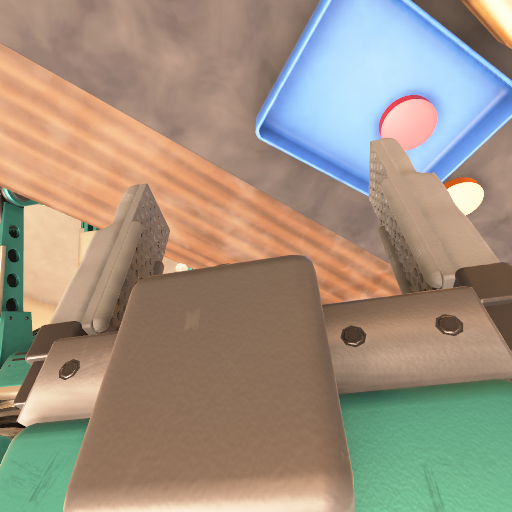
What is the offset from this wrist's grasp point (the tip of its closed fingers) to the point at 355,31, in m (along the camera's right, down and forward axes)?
(0.066, -0.124, 0.082)

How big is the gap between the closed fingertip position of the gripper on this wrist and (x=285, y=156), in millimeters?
164

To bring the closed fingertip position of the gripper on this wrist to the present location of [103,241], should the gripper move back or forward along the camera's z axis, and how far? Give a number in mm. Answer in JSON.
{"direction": "back", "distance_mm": 31}

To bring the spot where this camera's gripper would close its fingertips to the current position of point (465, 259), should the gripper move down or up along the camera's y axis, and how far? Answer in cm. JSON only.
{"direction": "down", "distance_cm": 3.0}

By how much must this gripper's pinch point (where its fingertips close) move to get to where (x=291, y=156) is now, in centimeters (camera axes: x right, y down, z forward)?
(2.9, -5.8, 15.2)

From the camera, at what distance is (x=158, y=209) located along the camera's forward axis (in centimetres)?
16.0

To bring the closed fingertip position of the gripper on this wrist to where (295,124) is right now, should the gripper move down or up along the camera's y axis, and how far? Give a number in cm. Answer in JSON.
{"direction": "up", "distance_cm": 7.8}

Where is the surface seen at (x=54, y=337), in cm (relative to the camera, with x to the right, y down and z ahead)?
(-5.5, 2.2, 9.5)

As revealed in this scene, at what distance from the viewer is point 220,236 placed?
1.254 feet

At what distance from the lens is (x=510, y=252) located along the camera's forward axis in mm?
382

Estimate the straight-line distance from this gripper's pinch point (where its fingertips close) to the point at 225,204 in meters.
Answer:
0.201

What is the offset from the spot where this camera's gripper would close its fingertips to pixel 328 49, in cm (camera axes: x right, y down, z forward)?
(4.9, -11.6, 9.0)

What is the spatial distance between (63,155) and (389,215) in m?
0.304

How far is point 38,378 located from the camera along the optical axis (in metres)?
0.076

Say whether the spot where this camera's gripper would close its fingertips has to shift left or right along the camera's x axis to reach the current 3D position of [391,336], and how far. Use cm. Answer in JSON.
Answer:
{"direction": "right", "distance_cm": 2.4}

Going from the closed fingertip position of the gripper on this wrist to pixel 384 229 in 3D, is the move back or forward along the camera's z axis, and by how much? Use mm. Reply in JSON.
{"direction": "back", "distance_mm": 22}

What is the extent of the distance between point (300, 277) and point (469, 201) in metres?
0.337

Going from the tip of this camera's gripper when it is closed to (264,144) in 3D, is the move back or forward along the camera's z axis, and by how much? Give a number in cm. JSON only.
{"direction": "forward", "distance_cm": 14.4}

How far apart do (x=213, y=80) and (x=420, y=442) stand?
0.272 meters

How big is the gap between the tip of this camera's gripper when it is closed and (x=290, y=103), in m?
0.150
